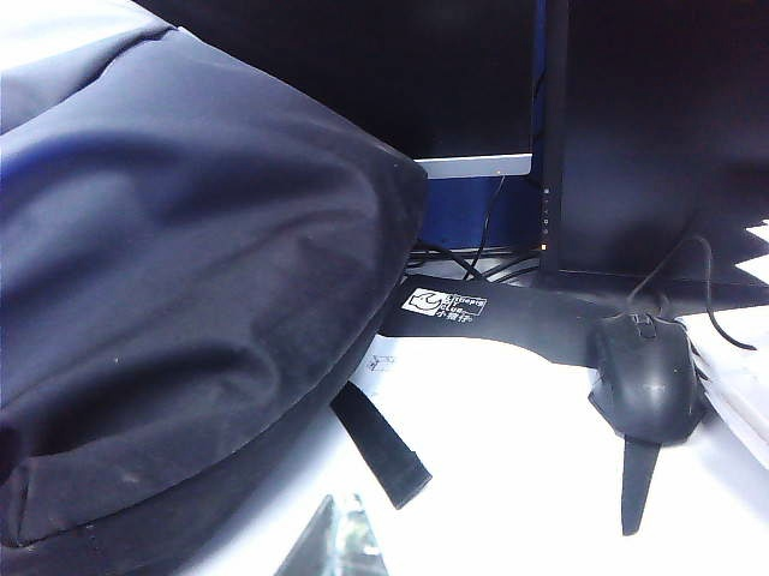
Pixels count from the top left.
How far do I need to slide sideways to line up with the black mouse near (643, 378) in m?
0.168 metres to the right
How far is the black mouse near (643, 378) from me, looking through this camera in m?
roughly 0.355 metres
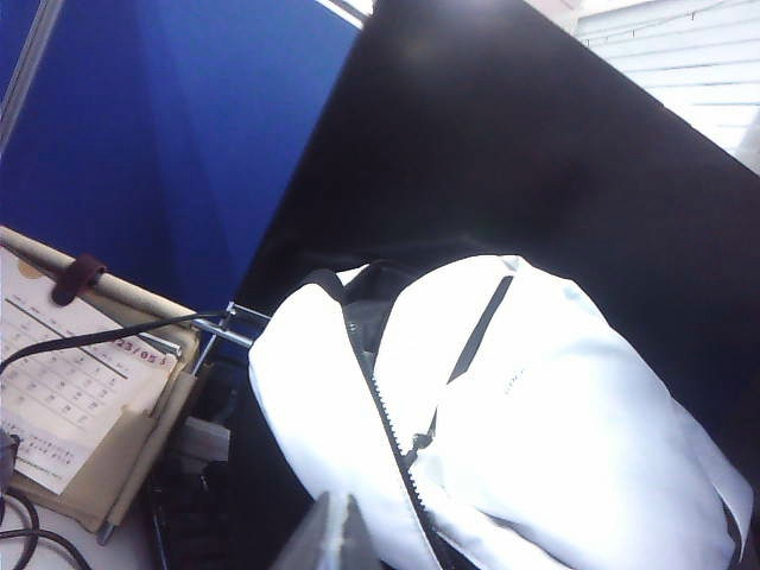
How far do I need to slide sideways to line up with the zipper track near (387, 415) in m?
0.006 metres to the right
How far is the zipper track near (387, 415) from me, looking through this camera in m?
roughly 0.314 metres
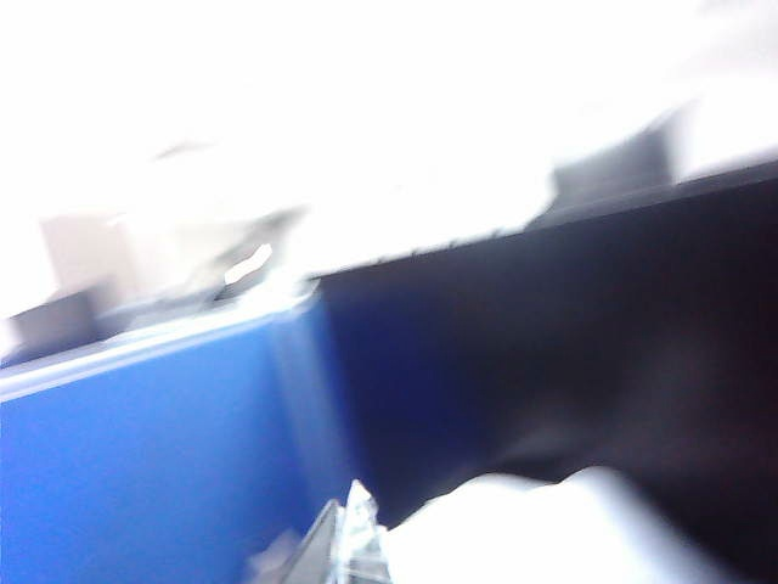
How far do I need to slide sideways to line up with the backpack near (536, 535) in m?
0.107 metres to the right
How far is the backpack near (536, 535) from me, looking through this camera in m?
roughly 0.402 metres
